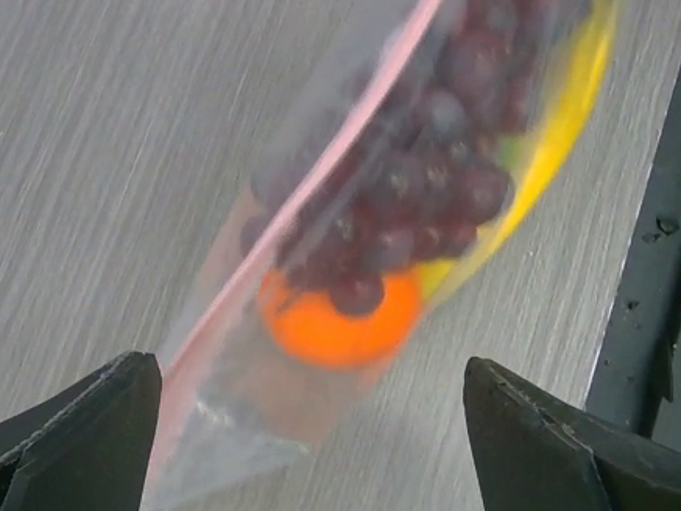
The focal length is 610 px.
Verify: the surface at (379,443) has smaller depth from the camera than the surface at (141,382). no
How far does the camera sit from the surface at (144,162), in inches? 16.8 inches
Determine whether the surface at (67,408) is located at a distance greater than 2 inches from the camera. yes
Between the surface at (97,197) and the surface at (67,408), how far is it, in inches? 13.7 inches
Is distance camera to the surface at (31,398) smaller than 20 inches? yes
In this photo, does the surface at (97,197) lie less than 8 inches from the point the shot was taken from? no
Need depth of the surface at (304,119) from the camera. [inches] 16.8 inches
